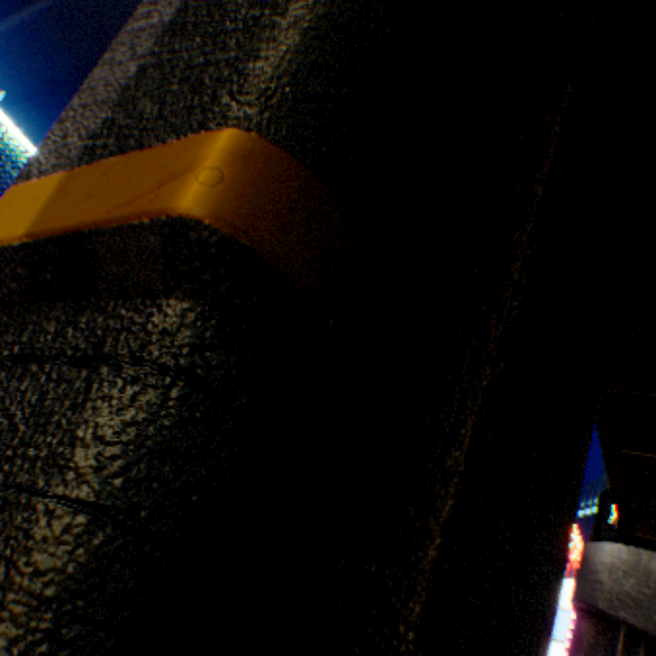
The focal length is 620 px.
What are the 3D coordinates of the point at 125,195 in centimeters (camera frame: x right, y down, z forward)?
(-60, -38, 185)

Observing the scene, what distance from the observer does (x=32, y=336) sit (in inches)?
72.7

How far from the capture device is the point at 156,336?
61.6 inches

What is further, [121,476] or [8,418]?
[8,418]

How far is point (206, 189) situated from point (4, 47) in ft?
108

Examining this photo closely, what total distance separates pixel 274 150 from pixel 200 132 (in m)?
0.24

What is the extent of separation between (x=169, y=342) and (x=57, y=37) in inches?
1210

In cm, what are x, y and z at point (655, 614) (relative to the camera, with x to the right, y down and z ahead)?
(632, 563, 1207)

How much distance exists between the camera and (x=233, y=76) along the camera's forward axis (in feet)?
6.55

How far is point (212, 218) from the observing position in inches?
64.3

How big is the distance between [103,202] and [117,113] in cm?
56

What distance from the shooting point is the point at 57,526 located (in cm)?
128

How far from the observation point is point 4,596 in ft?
3.93

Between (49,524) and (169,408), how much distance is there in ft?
1.26

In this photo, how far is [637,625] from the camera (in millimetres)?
12038

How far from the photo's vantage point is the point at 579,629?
12828 millimetres

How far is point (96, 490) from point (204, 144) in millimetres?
1003

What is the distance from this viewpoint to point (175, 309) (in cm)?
161

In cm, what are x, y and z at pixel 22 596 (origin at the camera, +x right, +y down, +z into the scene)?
(-65, 57, 119)

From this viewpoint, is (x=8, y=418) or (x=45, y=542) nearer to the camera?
(x=45, y=542)
